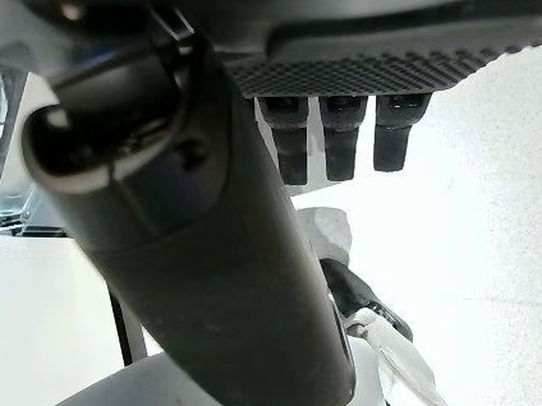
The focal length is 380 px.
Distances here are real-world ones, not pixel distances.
The segment joining the spot at (381,286) and the spot at (265,355) has a length of 57.9 centimetres.
The actual distance between the spot at (326,55) and the spot at (421,183) is close to 59.6 centimetres.
The spot at (458,327) lies at roughly 56.3 centimetres from the camera.
The camera sees the spot at (265,355) at a depth of 7.1 centimetres.
The range from the camera to the spot at (421,183) is 61.7 centimetres.
In this image, the depth of the spot at (326,55) is roughly 7.0 centimetres.
Measured in 3D, the distance from the spot at (177,203) to the spot at (458,327) is 62.6 centimetres.
The depth at the spot at (177,203) is 5.5 centimetres.
